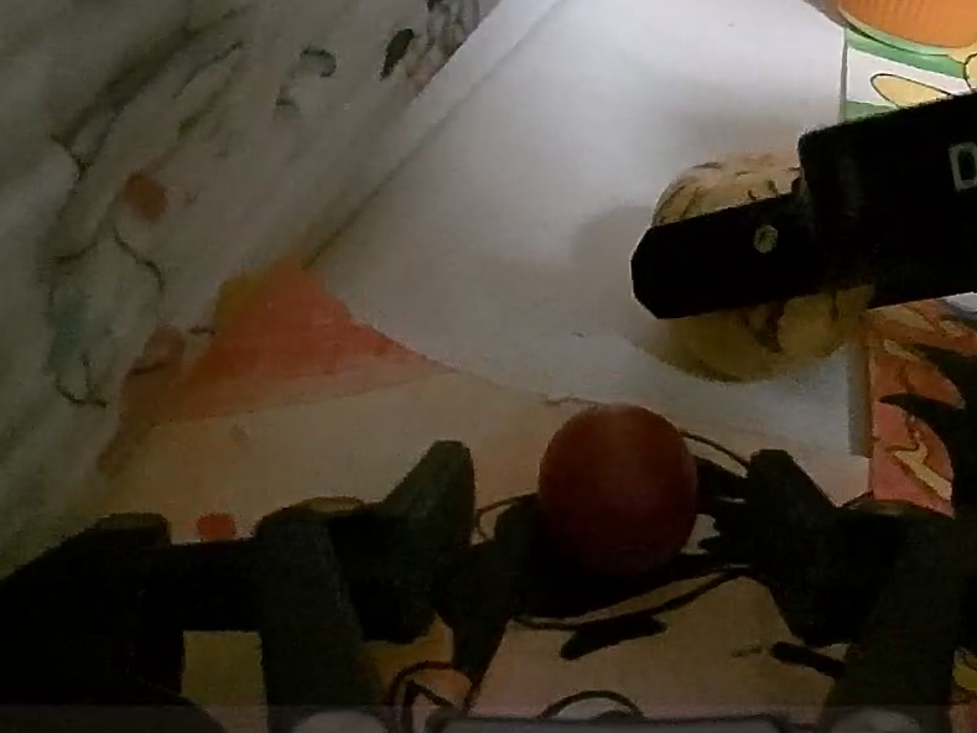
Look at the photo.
(1) Camera-to-small dark red round fruit at pixel (x=619, y=504) range (centimetres)? Use a full sentence.
Solution: In camera coordinates, the small dark red round fruit at pixel (x=619, y=504) has a depth of 15 centimeters.
(2) Exceeds 7 centimeters in width: the small dark red round fruit at pixel (x=619, y=504)? (yes/no)
Solution: No
(3) What distance separates the painted cartoon sheet at pixel (x=687, y=640) from the camera (centimetres)? Use a full sentence.
Solution: The painted cartoon sheet at pixel (x=687, y=640) has a depth from the camera of 15 centimeters.
